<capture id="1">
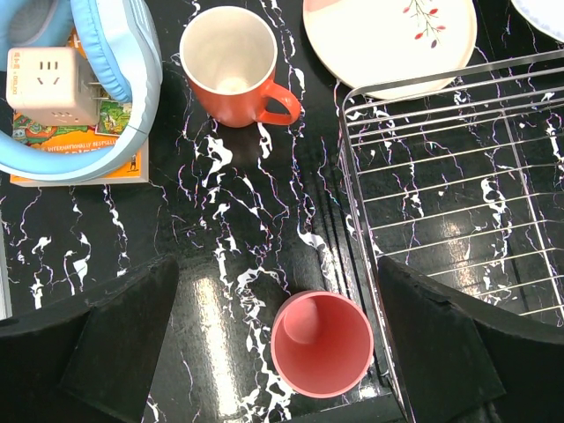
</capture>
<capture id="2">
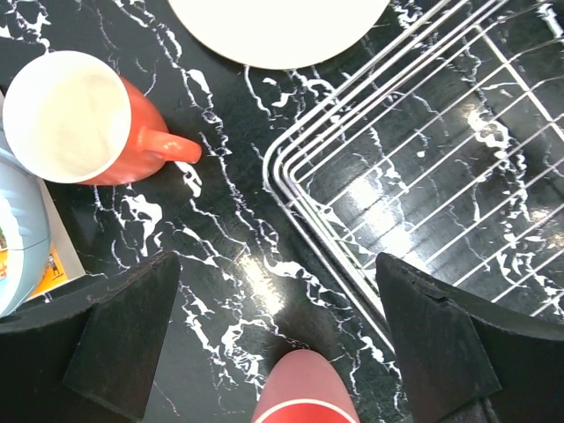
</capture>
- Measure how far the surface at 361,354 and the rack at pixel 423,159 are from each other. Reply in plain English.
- Roughly 18.5 centimeters.
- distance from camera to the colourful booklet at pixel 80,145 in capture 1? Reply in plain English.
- 34.8 centimeters or so.
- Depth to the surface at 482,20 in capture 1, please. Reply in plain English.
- Depth: 42.4 centimeters.
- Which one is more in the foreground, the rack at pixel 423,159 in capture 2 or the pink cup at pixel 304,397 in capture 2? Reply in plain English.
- Going with the pink cup.
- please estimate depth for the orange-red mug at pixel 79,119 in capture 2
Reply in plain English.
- Its depth is about 26.7 centimeters.
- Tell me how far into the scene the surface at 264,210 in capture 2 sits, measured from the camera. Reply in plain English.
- It's about 31.1 centimeters away.
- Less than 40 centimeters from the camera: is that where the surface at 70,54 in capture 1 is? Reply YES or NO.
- YES
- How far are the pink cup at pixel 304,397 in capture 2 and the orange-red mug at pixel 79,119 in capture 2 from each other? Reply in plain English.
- About 26.1 centimeters, straight-line.
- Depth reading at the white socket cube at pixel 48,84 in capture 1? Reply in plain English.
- About 29.8 centimeters.
